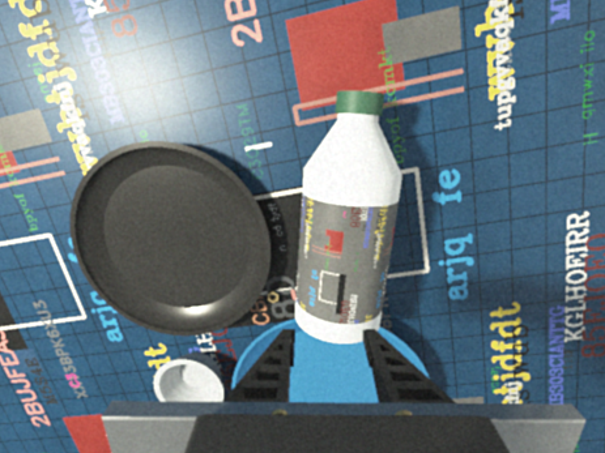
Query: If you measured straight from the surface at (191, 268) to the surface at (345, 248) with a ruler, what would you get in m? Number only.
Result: 0.153
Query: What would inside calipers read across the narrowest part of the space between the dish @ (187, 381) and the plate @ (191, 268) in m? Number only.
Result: 0.021
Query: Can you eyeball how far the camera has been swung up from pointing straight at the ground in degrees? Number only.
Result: 18
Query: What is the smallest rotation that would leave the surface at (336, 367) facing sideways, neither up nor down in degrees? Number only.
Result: 90
